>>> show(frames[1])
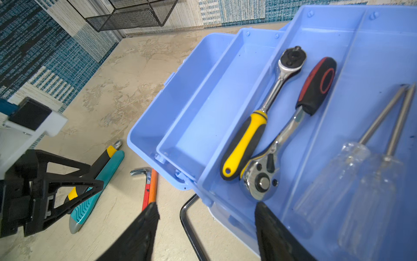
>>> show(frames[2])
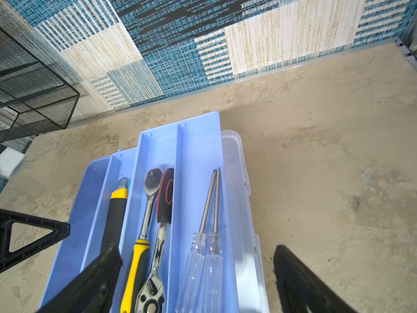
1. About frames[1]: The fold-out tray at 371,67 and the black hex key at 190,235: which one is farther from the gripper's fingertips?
The fold-out tray
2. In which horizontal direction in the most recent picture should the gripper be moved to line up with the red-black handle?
Left
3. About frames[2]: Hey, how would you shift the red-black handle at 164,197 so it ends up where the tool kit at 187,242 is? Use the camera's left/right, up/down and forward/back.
1.1 inches right, then 1.6 inches down, then 0.7 inches back
